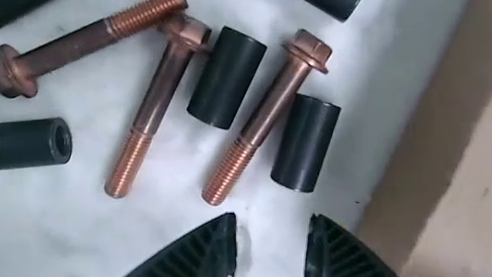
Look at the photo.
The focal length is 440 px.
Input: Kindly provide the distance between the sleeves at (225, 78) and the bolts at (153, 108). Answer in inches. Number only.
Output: 1.2
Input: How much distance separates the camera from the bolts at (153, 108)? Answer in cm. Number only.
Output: 16.3
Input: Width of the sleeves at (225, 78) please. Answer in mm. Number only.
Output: 17
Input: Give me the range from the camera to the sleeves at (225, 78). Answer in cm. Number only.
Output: 15.6
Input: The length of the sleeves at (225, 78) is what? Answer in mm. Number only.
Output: 33
